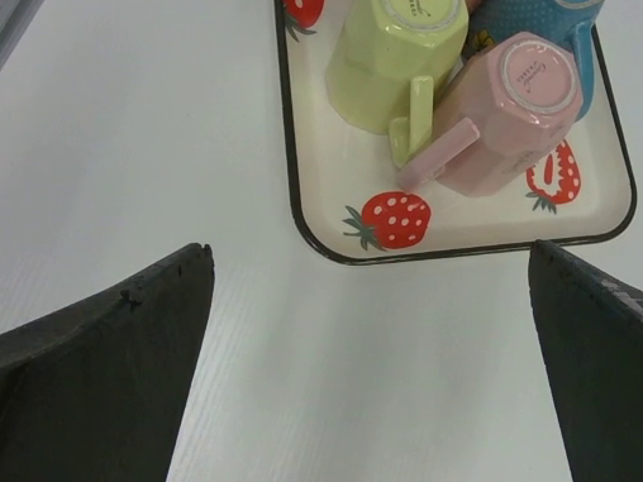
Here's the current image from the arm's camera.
Query: Which piece, left or right, would the yellow-green mug seen at (405, 24) land in if the picture were sliced top to bottom at a point between the yellow-green mug seen at (405, 24) and the salmon mug seen at (506, 110)?
Result: left
Query: Explaining to a person looking back at the camera: is the salmon mug seen at (506, 110) on their right or left relative to the yellow-green mug seen at (405, 24)?
Result: left
Query: In OpenGL-style texture coordinates with v = 0 at the bottom of the image, which has the greater v, the salmon mug seen at (506, 110) or the yellow-green mug seen at (405, 24)?
Result: the yellow-green mug
